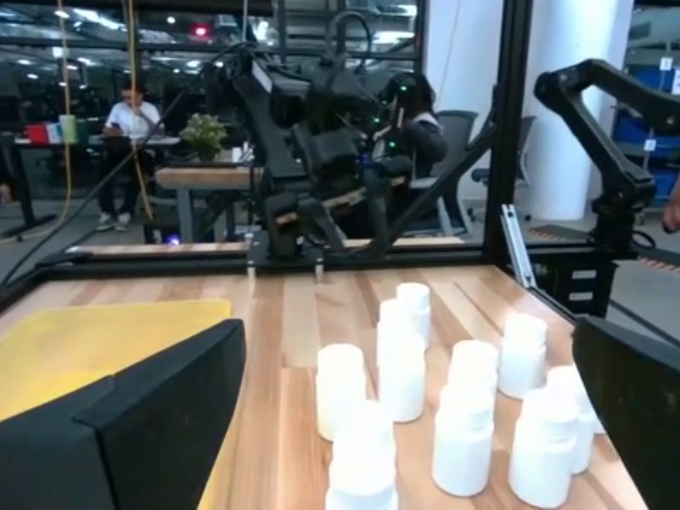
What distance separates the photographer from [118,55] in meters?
4.016

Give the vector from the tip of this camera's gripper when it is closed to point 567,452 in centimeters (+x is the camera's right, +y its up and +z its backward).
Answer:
(12.9, -10.8, -17.6)

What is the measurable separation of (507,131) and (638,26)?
4398 mm

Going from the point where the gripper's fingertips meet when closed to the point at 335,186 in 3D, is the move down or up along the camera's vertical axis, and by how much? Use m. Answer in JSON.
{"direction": "up", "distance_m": 0.102}

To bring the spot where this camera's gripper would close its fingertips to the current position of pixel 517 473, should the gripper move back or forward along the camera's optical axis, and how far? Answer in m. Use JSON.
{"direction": "forward", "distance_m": 0.195}

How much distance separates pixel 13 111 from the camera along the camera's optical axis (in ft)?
13.555

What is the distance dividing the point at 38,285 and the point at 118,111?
3.574m

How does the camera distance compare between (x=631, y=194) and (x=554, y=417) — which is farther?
(x=631, y=194)

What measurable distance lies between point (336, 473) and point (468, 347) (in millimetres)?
171

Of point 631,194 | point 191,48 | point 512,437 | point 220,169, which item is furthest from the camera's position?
point 191,48

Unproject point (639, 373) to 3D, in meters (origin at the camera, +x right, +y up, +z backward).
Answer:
(0.055, -0.022, -0.079)

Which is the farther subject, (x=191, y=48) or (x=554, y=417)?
(x=191, y=48)

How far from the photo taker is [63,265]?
0.773 metres

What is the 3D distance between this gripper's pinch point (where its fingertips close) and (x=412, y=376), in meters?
0.284

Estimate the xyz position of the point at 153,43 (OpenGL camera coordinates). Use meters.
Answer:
(-1.551, 1.773, -3.954)

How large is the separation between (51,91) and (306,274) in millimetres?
4375

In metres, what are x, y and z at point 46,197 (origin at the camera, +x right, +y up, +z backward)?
(-2.641, 0.516, -4.312)

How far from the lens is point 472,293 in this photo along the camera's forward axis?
26.22 inches

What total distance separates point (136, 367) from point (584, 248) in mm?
850

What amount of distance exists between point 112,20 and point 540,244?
4323 millimetres

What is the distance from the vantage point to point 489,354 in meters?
0.357

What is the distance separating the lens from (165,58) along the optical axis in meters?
3.961

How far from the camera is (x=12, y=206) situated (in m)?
4.523

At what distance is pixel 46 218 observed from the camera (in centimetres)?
418.3

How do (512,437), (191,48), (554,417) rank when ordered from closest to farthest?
(554,417) → (512,437) → (191,48)

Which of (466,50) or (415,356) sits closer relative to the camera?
(415,356)

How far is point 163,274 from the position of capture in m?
0.756
